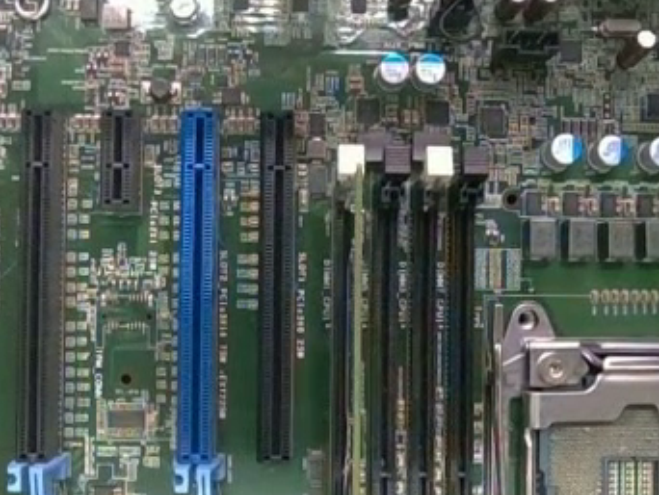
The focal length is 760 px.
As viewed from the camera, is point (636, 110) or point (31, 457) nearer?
point (31, 457)

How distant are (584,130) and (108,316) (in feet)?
0.46

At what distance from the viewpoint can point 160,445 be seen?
20.0 centimetres

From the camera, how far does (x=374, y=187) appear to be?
0.20 metres

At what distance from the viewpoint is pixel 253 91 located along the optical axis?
0.21m

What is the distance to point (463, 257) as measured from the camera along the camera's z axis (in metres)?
0.20

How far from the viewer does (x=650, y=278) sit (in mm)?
209

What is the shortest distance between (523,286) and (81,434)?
0.411 ft

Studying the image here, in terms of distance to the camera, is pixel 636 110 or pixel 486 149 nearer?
pixel 486 149

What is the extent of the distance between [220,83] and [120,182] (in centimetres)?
3.8

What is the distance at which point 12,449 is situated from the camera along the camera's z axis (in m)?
0.20

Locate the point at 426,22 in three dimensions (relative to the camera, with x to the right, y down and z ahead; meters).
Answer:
(0.027, -0.062, 0.211)

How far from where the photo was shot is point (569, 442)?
0.662 ft

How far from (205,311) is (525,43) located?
11.0cm

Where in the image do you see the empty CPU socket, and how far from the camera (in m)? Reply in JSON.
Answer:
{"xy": [634, 486], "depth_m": 0.202}

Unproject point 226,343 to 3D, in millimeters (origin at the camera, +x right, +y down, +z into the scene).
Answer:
(-28, 26, 202)

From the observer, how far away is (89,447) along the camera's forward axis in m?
0.20
